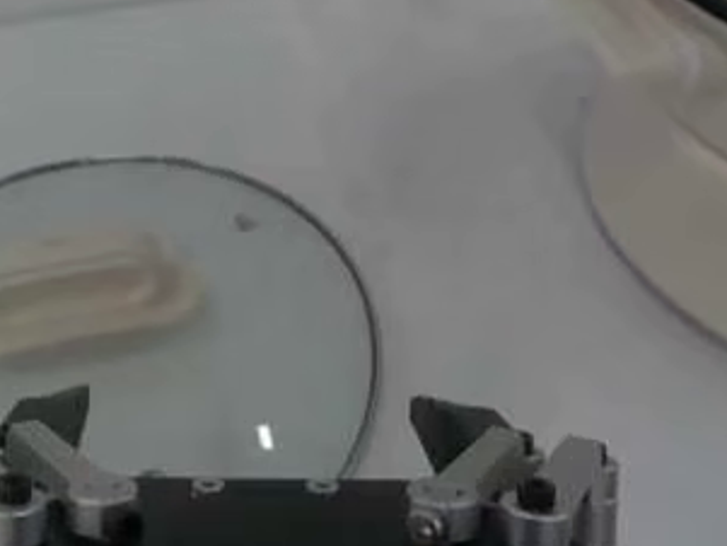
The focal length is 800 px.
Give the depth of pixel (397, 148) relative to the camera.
0.49m.
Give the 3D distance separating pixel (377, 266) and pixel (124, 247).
0.14m.
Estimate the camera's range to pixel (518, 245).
0.44m.
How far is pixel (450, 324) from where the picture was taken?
0.40m.
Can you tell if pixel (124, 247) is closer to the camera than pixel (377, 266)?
Yes.
